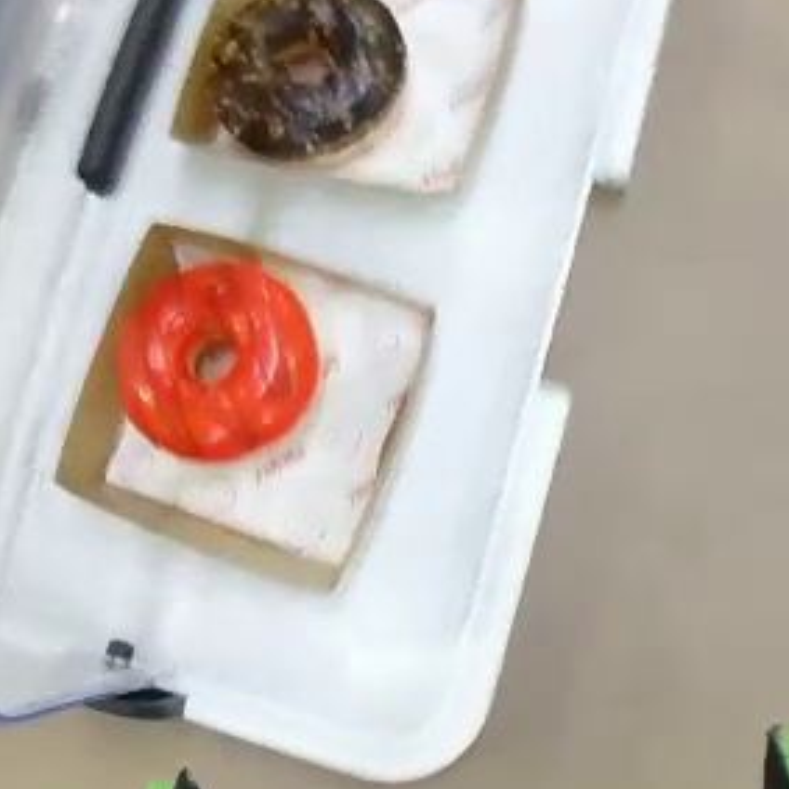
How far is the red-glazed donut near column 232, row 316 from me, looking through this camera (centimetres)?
Looks like 41.2 cm.

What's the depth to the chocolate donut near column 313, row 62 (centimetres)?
42.1 cm from the camera.

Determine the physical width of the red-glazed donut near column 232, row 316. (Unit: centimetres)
Probably around 8.5 cm.

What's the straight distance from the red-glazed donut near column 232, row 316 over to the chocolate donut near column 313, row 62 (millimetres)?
Close to 122 mm.

